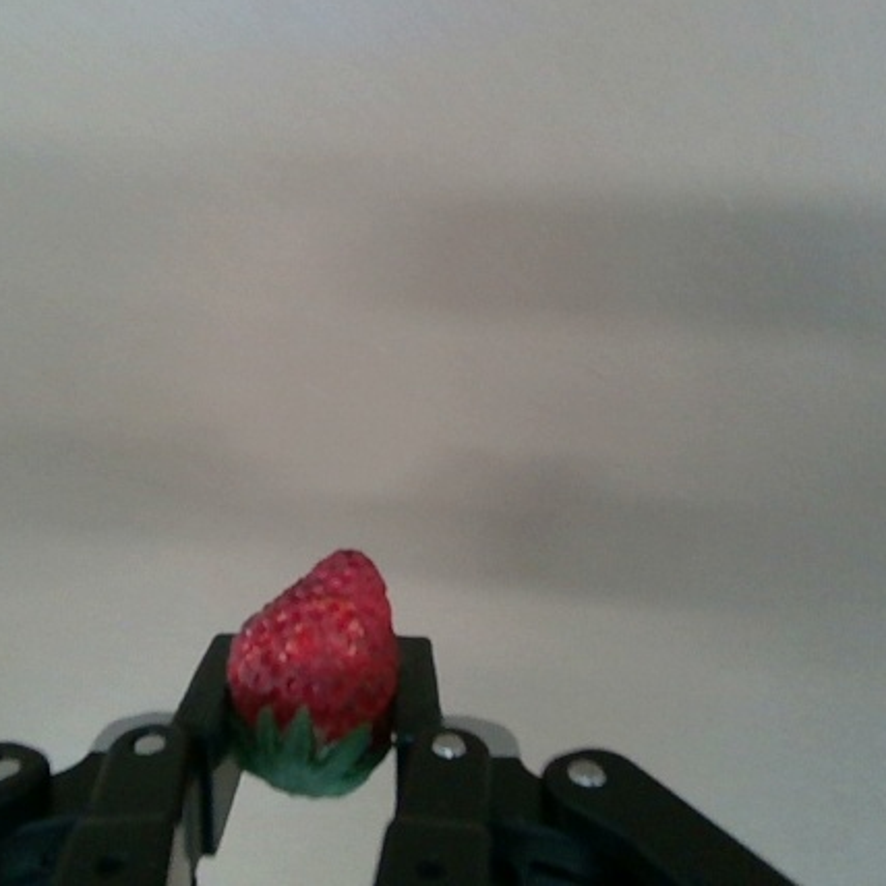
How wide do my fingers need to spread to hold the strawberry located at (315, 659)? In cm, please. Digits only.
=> 2.9
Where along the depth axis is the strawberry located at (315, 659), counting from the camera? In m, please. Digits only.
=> 0.134
